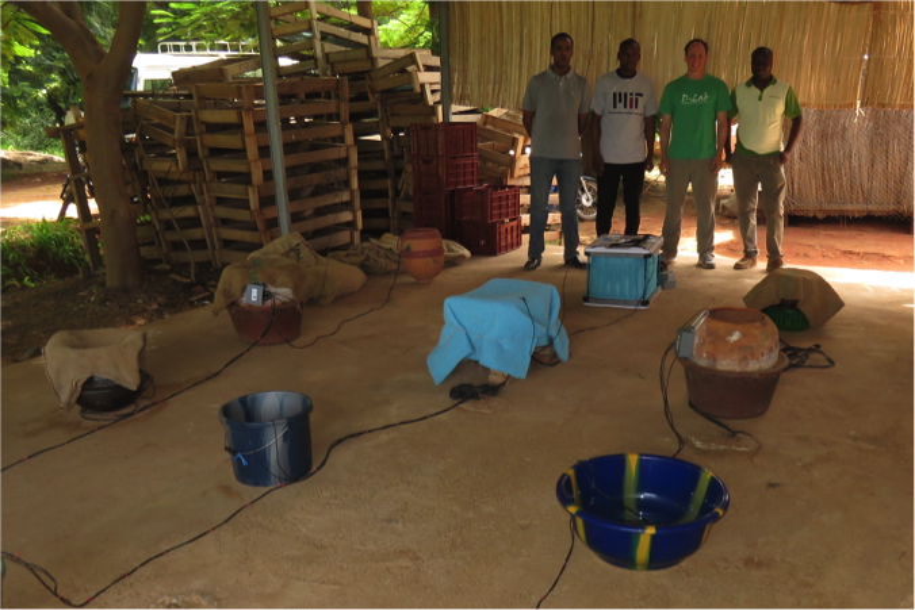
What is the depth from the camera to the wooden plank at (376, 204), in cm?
932.8
